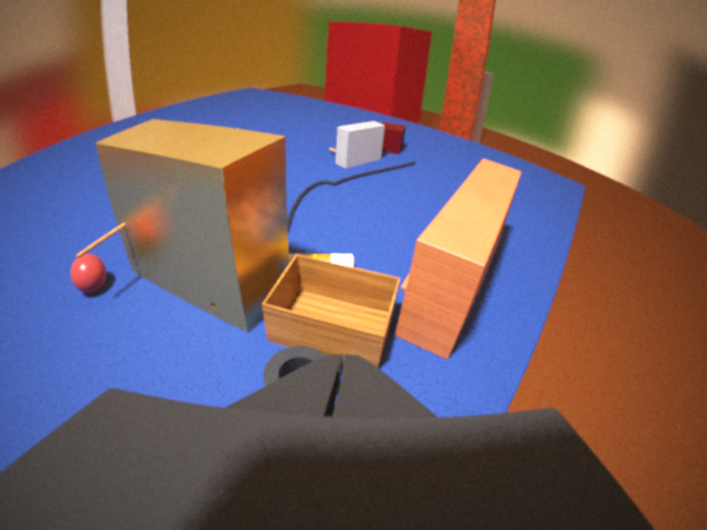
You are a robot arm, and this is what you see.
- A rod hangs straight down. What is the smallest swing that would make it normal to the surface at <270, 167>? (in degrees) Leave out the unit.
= 90
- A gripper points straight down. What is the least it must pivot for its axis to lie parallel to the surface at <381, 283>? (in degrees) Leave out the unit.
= 0
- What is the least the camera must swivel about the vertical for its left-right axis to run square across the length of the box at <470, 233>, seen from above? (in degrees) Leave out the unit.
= 27
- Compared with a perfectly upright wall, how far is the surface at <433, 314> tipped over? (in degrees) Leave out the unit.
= 0
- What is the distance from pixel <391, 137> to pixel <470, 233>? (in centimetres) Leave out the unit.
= 47.0
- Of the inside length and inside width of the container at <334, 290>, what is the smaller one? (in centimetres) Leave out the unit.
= 6.7
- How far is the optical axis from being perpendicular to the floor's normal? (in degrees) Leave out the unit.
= 38
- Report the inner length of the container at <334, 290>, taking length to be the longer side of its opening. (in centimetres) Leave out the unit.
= 9.4
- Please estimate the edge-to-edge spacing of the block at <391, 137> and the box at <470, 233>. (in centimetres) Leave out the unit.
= 28.0
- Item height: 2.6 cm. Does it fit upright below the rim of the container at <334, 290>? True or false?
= true
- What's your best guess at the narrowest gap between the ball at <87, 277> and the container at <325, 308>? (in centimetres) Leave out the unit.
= 19.9
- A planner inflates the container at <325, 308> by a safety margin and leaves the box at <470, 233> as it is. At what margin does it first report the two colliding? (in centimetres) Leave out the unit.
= 0.7
